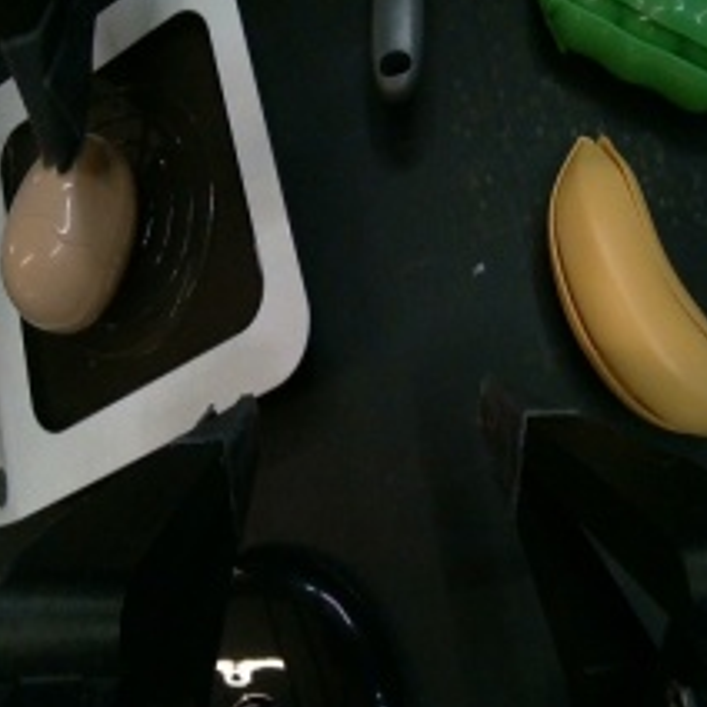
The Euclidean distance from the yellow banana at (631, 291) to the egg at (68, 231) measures 0.191m.
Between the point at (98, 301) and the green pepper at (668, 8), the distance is 0.216m.
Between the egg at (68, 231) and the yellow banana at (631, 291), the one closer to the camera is the yellow banana.
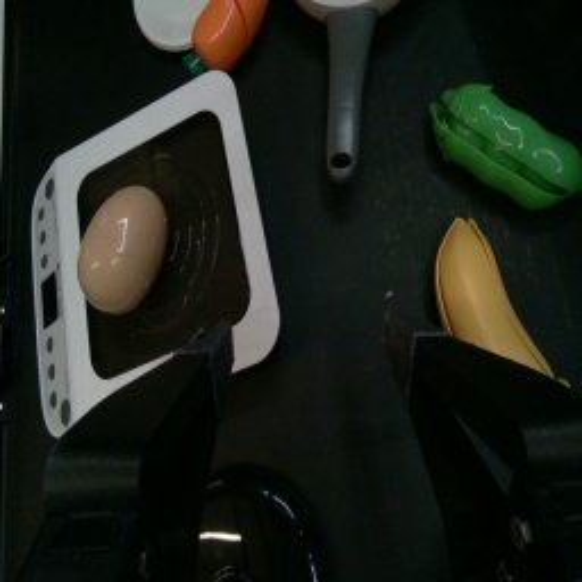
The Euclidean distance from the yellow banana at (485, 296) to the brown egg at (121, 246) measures 0.193m.
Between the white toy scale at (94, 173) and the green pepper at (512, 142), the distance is 0.260m.
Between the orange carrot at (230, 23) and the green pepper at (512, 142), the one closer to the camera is the green pepper.
